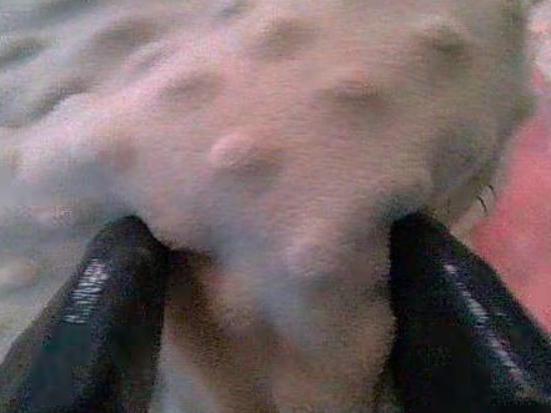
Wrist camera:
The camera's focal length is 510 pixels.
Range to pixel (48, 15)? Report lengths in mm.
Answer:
120 mm
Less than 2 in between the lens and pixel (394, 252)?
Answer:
No
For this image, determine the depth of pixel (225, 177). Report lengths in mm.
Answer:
76 mm
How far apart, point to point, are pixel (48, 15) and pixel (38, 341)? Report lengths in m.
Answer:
0.090 m
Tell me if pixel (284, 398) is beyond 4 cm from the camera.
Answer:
Yes
